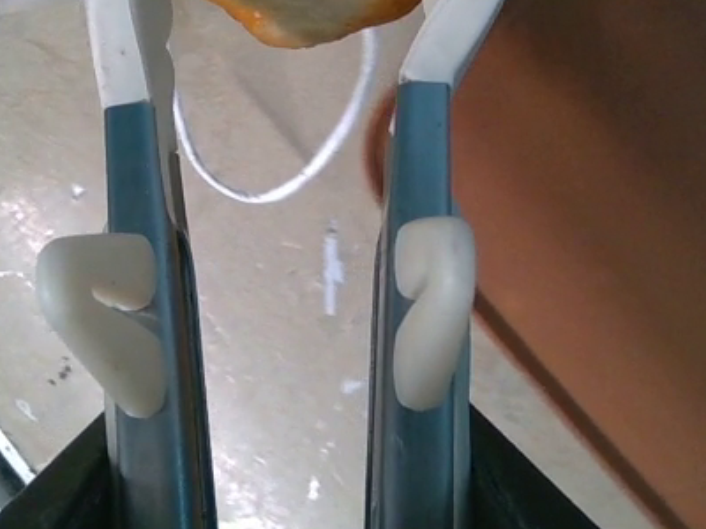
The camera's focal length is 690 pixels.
Checking: how far is the spot at 380,335 from my camera right now (cm)?
I'd say 8.1 centimeters.
Please tell me the depth of the spot at 343,436 as seen from the camera. Give it in cm.
Maybe 28.1 centimeters.
What's the distance to the spot at 262,311 from the camera position (cm)?
It's roughly 27.8 centimeters from the lens.
I'd like the distance from the camera to the spot at 692,43. Give it in cm.
Somewhere near 26.5 centimeters.
